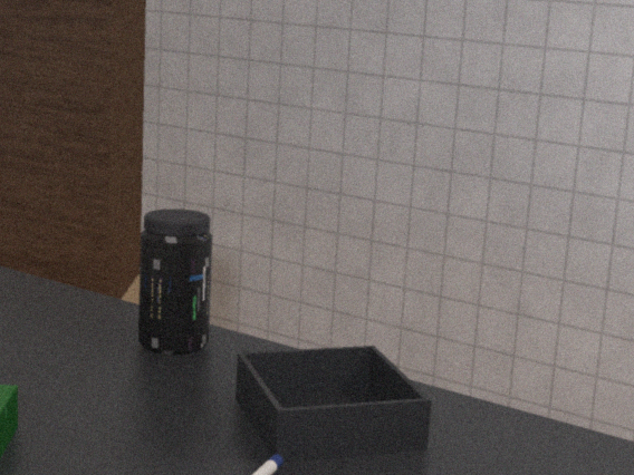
[request] In the actual world, the jar at (174,281) is how far from the tray at (330,386)? Tell me briefly.
[reply] roughly 191 mm
[request] In the actual world, the surface at (224,81) is how far from the surface at (287,403)? Tell me briefly.
[reply] roughly 705 mm
[request] In the actual world, the surface at (326,337) is how far from the surface at (230,96)? Tell me briefly.
[reply] roughly 371 mm
[request] In the actual world, the surface at (365,244) is how far from the surface at (197,268)? Tell me briefly.
[reply] roughly 436 mm
[request] Which has the larger depth value, the jar at (174,281) or the surface at (230,96)? Answer in a sentence.
[reply] That would be the surface at (230,96).
[request] What's the camera's distance to the surface at (200,222)? Tell me briefly.
[reply] Around 1083 mm.
[request] Do you think the tray at (330,386) or the surface at (224,81) is closer to the camera? Tell me briefly.
[reply] Closer: the tray at (330,386)
